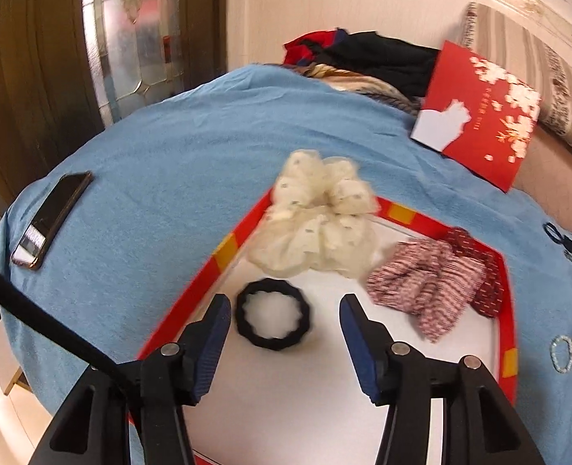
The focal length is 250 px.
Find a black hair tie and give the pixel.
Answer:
(273, 315)

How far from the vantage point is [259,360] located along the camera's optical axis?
0.155 metres

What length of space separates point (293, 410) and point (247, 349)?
5.3 cm

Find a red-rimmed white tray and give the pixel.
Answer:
[205,275]

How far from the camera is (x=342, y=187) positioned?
222mm

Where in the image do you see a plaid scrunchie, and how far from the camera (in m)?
[428, 283], 0.167 m

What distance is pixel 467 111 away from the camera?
1.152ft

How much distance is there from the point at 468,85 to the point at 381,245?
405mm

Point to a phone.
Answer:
(52,220)

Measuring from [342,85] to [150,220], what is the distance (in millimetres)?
554

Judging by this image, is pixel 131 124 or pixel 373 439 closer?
pixel 373 439

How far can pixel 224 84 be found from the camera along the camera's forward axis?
1.728 feet

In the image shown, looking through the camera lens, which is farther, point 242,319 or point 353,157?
point 353,157

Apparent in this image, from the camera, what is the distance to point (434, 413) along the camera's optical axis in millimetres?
128

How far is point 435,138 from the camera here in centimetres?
40.5

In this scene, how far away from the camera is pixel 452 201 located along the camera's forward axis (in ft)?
0.966

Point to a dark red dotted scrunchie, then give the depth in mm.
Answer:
(490, 296), 177 mm

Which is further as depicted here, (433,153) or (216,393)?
(433,153)

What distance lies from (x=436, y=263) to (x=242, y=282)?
155 millimetres

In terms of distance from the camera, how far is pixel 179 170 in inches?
11.65

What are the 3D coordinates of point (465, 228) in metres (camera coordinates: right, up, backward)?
(0.239, 0.006, -0.277)

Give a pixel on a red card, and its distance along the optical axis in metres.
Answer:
[482,113], 0.336 metres

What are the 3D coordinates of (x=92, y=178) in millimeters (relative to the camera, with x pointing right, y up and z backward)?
(-276, 78, -279)
